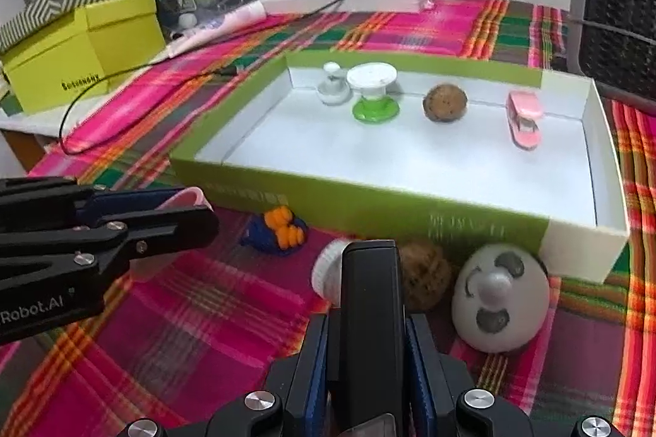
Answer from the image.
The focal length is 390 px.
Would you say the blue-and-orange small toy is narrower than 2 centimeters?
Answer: no
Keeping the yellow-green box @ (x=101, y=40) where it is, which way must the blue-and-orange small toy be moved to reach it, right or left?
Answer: left
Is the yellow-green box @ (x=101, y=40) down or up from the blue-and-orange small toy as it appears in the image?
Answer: up
